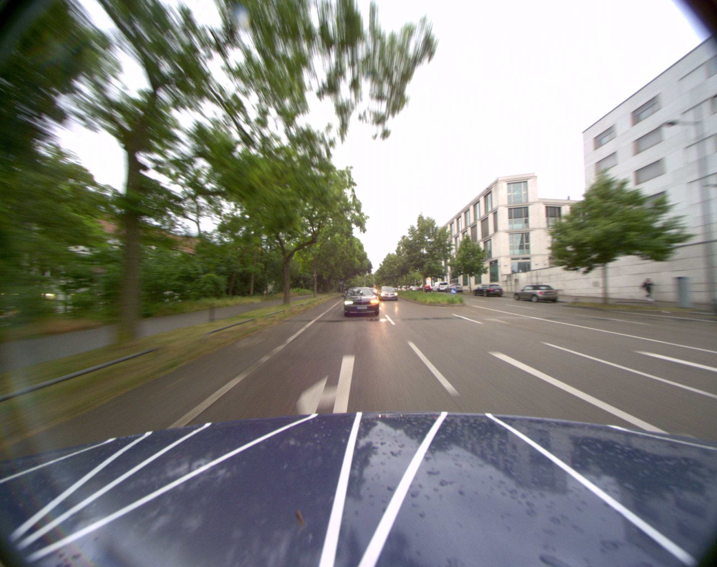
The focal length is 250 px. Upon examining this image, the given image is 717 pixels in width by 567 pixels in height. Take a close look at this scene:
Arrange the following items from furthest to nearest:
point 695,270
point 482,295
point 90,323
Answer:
point 482,295 > point 695,270 > point 90,323

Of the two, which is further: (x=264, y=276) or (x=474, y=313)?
(x=264, y=276)

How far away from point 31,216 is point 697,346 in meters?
26.3

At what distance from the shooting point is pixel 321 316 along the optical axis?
13441mm

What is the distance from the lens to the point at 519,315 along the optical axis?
1269 cm

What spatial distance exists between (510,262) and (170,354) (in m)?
42.6

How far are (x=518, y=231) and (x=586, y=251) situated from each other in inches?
958

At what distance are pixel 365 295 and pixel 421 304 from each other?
564 centimetres

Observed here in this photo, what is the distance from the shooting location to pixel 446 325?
9.87 m

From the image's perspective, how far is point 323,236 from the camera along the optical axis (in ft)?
87.1

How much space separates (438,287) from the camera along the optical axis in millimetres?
46171

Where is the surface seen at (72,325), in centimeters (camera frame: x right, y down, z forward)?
(-932, 126, 817)

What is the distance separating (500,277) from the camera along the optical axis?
1534 inches

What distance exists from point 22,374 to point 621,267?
32.5 m

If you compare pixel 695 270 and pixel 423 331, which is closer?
pixel 423 331

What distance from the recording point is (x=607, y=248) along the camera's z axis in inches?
594

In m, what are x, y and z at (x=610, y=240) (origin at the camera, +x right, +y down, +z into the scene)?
(14.62, -2.65, 14.71)

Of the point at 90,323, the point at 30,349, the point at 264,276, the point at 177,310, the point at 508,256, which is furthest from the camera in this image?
the point at 508,256

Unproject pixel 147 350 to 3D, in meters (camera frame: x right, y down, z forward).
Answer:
(-4.76, 1.45, 5.66)

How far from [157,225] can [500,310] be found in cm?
1600

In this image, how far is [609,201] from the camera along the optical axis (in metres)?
15.3

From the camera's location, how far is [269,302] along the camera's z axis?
74.2ft

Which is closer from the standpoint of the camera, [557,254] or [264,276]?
[557,254]
